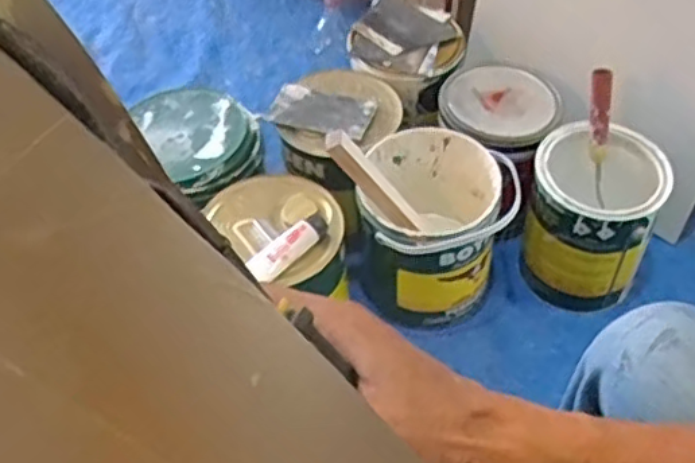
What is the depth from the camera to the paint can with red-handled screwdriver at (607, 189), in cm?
97.0
